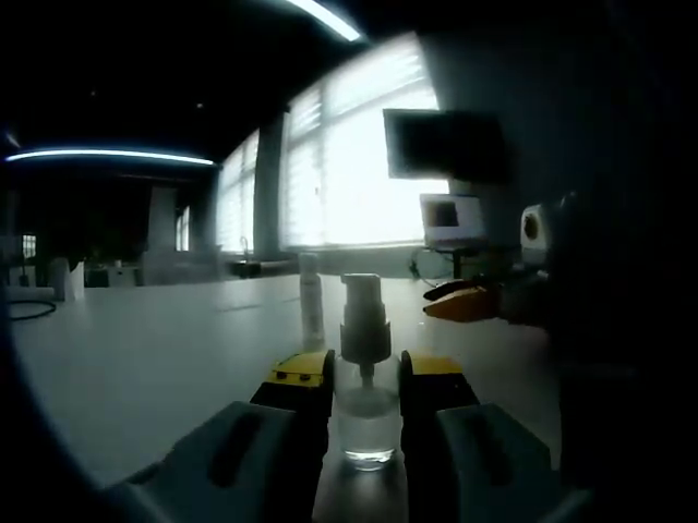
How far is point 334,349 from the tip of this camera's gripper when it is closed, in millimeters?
167

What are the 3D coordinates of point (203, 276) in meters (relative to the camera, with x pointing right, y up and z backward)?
(-0.796, -0.122, -1.015)

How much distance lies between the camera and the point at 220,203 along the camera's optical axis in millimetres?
3574

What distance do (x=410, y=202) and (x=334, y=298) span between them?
1022 millimetres

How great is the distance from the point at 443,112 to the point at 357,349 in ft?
3.824

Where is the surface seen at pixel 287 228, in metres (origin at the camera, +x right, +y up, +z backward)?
(-0.707, 0.252, -2.300)

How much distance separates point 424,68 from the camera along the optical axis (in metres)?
1.253

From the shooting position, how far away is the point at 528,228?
0.637 feet

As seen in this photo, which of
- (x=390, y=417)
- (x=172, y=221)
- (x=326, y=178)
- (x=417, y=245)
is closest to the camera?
(x=390, y=417)

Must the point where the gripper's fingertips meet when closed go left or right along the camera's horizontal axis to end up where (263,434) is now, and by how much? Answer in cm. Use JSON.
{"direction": "left", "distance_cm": 2.3}

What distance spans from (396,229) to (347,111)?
116.4cm

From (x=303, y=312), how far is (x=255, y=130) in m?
3.512

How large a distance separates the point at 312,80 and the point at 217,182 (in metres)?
2.846

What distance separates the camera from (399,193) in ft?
4.905

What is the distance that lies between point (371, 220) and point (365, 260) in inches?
11.54

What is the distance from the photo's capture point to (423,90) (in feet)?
4.365

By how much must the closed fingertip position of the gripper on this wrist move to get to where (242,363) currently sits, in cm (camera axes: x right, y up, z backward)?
(-12.5, -7.4, -9.3)

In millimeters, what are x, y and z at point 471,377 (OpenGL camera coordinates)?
(106, -114, -172)

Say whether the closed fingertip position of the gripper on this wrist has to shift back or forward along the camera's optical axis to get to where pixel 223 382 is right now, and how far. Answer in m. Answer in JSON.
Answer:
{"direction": "forward", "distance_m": 0.045}

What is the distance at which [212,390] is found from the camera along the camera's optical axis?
0.151 meters

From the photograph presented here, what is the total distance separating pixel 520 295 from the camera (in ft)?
0.538

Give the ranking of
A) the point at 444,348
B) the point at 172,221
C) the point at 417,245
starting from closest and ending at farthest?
the point at 444,348
the point at 417,245
the point at 172,221

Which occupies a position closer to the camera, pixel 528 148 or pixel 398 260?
pixel 528 148

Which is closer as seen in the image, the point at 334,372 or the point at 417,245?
the point at 334,372

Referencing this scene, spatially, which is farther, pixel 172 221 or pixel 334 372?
pixel 172 221

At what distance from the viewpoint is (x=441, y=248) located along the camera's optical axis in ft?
3.032

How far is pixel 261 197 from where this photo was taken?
8.604ft
